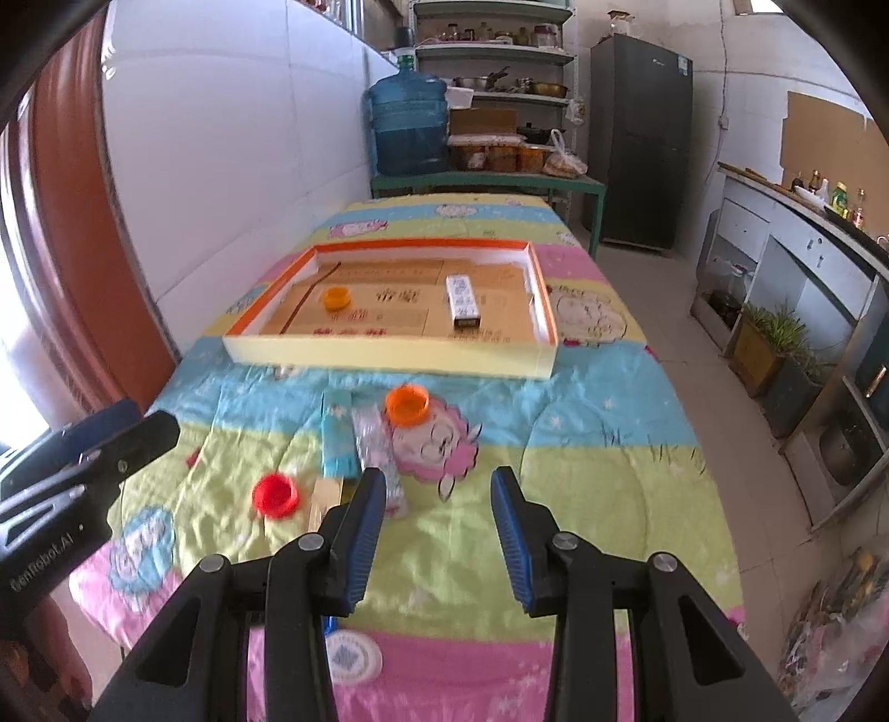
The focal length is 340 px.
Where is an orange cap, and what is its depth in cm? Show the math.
Pixel: (405, 402)
Opposite edges: (385, 405), (428, 405)
Size in pixels = 428 - 385 = 43 px
Actual size: about 3.1 cm
Distance = focal length * actual size / size in pixels = 340 * 3.1 / 43 = 24.5 cm
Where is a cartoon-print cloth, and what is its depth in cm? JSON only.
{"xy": [597, 442], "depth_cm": 21.9}
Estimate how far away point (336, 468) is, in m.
0.20
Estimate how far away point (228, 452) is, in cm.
22.2
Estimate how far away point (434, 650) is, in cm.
13.1
